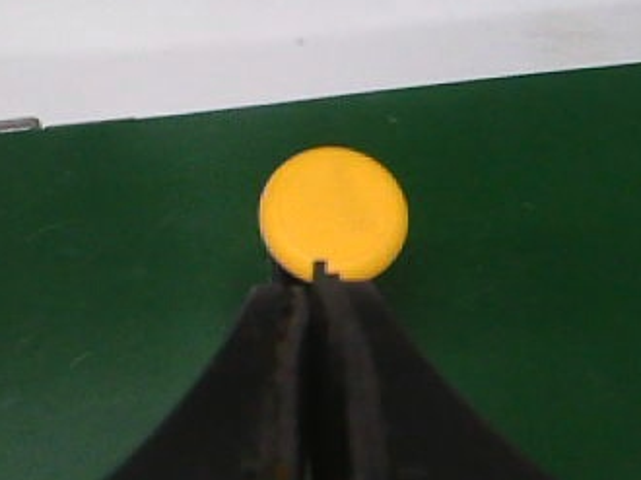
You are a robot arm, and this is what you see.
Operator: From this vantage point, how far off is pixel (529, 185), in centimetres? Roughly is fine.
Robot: 33 centimetres.
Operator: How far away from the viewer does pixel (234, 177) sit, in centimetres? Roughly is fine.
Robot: Its depth is about 33 centimetres.
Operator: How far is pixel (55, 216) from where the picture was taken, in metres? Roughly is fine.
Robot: The camera is 0.32 metres from pixel (55, 216).
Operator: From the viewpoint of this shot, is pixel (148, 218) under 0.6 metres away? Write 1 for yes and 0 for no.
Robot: 1
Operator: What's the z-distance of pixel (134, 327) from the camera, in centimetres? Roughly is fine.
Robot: It's about 31 centimetres away.
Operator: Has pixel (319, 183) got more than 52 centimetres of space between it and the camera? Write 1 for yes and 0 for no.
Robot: 0
